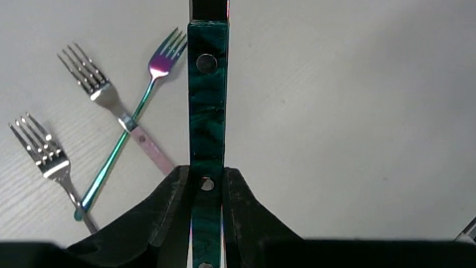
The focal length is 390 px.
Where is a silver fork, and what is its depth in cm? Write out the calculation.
Position in the image: (41, 145)
Edge pixels: (49, 180), (70, 165)
Size in pixels = sqrt((70 - 49)^2 + (180 - 165)^2) = 26 px
Physical size ≈ 2.3 cm
Distance from the camera = focal length * physical size / size in pixels = 390 * 2.3 / 26 = 34.5 cm
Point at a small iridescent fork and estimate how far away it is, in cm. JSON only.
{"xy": [164, 58], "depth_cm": 38.4}
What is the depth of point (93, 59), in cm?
38.6
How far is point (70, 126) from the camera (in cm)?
37.2
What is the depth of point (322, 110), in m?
0.40
